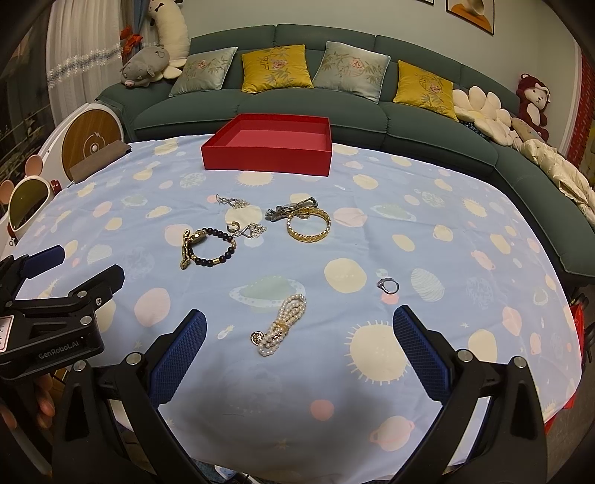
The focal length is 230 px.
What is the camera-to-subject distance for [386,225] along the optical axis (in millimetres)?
314

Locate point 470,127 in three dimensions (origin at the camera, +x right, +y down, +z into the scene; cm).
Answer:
(105.3, -69.3, 96.5)

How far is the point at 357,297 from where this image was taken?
22.9 centimetres

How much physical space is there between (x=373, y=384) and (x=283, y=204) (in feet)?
0.87

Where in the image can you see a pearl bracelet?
[279, 330]

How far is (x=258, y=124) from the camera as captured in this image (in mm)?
557

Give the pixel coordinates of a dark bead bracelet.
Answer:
[214,246]

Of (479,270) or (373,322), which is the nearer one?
(373,322)

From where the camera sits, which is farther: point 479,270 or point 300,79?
point 300,79

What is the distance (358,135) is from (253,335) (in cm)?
100.2

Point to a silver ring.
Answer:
(389, 286)

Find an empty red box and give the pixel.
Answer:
(268, 147)

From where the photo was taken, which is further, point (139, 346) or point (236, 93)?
point (236, 93)

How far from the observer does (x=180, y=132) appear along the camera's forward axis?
3.352 feet

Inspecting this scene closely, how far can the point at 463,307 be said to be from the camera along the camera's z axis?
0.22m

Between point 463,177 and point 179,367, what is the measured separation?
2.193 feet

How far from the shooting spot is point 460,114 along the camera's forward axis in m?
0.99

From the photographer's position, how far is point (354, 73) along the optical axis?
3.476ft

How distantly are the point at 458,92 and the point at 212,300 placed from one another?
1.81 meters

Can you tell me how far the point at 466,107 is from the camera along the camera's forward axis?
1023 mm

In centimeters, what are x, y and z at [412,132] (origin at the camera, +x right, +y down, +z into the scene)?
(53.6, -50.6, 88.4)

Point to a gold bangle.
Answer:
[309,224]

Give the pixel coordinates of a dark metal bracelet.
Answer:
(290, 209)
